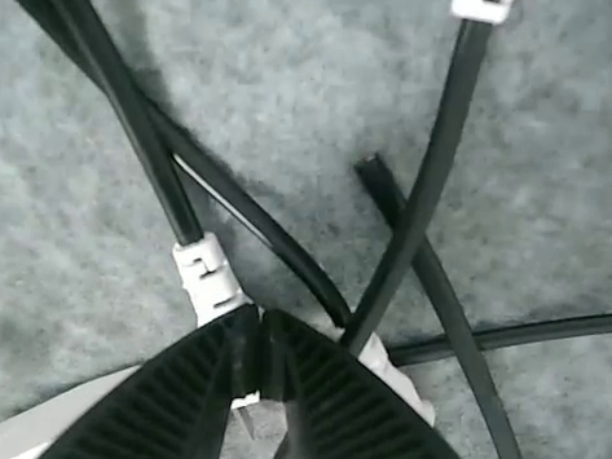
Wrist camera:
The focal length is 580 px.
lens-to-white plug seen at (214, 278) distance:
0.12 m.
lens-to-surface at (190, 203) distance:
0.12 m.
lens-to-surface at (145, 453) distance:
0.09 m.
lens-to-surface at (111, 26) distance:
0.10 m.
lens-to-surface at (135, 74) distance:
0.11 m.
